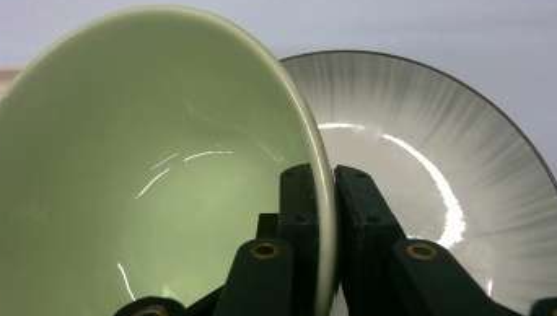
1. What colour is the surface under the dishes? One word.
White
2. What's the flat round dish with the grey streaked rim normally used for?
It's normally used for serving or eating food.
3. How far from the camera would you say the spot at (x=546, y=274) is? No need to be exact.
approx. 5 in
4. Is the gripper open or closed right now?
It's closed, with its fingers pinching the rim of the green bowl.
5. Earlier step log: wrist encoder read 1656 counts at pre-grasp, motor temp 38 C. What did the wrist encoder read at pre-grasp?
1656 counts
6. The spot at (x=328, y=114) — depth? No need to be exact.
approx. 7 in
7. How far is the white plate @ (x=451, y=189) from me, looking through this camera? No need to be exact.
approx. 6 in
